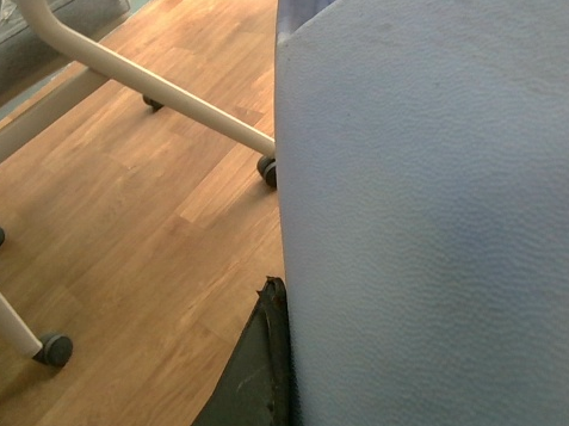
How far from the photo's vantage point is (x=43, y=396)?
0.71m

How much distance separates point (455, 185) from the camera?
6.3 centimetres

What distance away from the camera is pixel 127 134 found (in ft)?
3.70

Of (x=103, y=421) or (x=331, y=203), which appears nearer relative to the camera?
(x=331, y=203)

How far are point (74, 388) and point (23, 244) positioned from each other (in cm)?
41.9

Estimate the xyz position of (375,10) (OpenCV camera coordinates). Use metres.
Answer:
(0.013, -0.030, 0.069)

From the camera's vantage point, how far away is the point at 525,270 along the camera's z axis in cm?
6.4

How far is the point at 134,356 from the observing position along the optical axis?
0.71 metres

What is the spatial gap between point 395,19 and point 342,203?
0.088 ft

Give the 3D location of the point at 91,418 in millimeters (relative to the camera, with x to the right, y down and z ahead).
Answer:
(-272, 289, 661)

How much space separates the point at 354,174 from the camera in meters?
0.07

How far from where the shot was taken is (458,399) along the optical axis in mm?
64

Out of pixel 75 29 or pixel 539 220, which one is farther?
pixel 75 29

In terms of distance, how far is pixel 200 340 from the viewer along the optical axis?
0.68 meters

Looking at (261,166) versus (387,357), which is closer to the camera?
(387,357)

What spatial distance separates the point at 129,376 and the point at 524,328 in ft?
2.33

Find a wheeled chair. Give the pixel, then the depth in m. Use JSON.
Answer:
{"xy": [49, 18], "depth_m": 0.462}

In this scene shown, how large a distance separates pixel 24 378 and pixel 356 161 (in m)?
0.84
